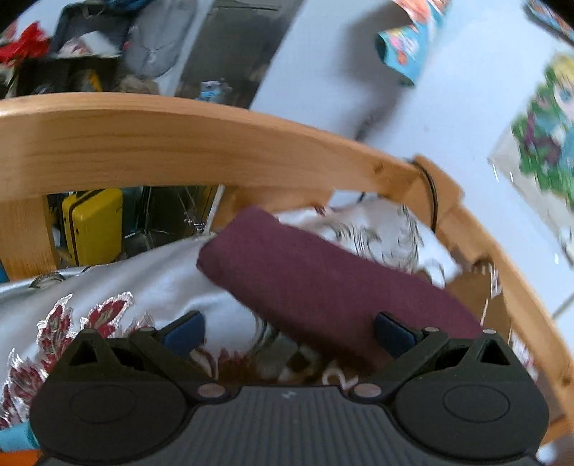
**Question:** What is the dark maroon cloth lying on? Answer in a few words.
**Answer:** On pale patterned fabric

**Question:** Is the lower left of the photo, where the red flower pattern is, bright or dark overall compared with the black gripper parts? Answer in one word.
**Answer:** Bright

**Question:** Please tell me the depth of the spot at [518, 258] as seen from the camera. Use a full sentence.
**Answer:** The distance from the camera to the spot at [518, 258] is 13.1 in.

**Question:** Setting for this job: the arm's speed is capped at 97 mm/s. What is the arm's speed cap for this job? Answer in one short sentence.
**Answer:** The arm's speed is capped at 97 mm/s.

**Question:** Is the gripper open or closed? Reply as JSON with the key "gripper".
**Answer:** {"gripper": "open"}

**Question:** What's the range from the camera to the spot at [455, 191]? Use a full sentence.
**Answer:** The depth of the spot at [455, 191] is 13.8 in.

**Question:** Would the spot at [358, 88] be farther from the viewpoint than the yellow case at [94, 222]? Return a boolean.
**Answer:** False

